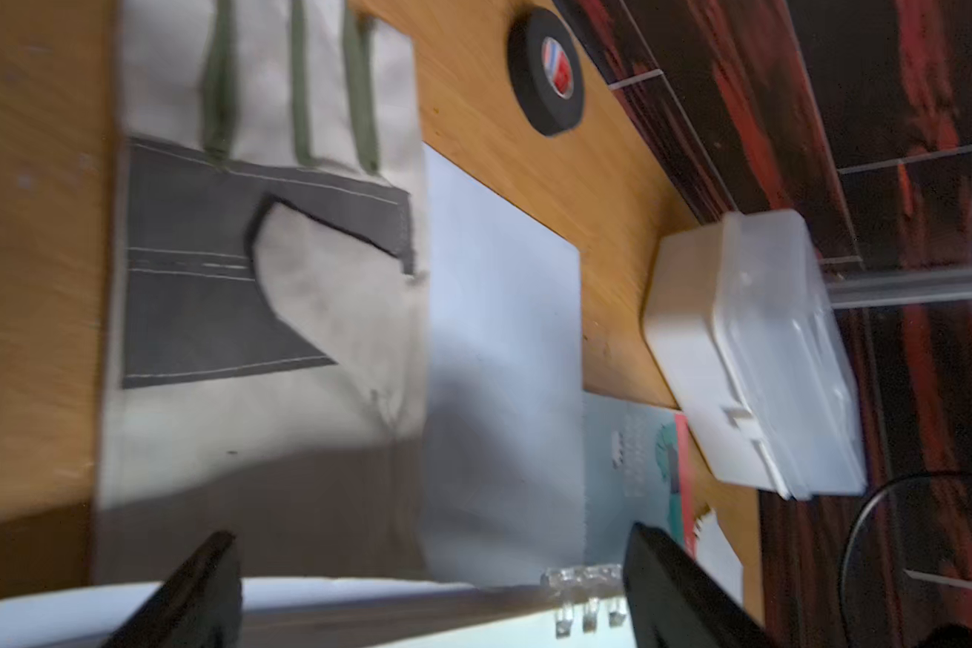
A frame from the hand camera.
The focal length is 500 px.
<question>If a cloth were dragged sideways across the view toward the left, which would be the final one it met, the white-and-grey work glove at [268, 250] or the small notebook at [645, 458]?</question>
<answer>The white-and-grey work glove.</answer>
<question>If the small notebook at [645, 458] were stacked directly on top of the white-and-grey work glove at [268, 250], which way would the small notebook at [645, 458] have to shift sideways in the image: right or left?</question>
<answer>Left.</answer>
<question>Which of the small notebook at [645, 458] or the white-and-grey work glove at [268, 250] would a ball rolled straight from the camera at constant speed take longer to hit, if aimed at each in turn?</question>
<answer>The small notebook.</answer>
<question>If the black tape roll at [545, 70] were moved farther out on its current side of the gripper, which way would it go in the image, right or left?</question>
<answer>Right.</answer>
